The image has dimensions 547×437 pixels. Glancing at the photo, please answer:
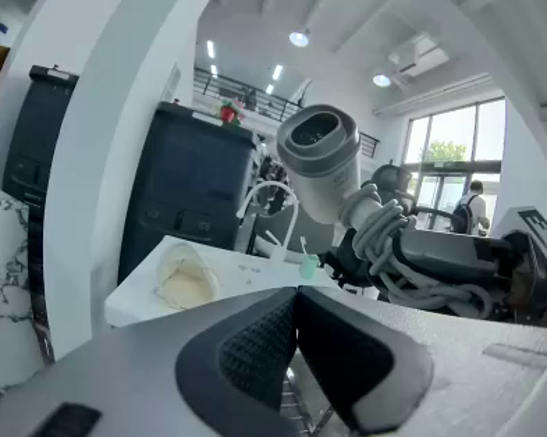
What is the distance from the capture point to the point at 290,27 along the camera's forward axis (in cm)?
438.8

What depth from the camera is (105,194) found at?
598 millimetres

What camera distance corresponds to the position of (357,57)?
4.929 meters

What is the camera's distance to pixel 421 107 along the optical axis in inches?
197.08

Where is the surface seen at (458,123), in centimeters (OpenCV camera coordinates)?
(496.7, -238.6, 400.2)

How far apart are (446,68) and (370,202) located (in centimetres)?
658.1

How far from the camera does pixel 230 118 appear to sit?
876mm

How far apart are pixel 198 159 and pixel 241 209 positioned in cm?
31.7

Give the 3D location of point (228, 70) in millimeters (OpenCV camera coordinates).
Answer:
(-1452, -4385, 5325)

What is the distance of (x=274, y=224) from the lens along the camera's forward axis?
1130 mm

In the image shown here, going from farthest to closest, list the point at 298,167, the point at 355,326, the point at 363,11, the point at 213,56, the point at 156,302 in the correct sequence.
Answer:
the point at 213,56, the point at 363,11, the point at 156,302, the point at 298,167, the point at 355,326

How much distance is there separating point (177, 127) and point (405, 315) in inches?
39.74

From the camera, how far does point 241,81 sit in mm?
5650

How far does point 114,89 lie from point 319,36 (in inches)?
258.10

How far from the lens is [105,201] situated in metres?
0.613

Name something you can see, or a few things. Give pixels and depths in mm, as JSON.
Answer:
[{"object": "dryer", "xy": [320, 155], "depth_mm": 159}]

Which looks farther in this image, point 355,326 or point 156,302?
point 156,302

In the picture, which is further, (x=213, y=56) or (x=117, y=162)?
(x=213, y=56)
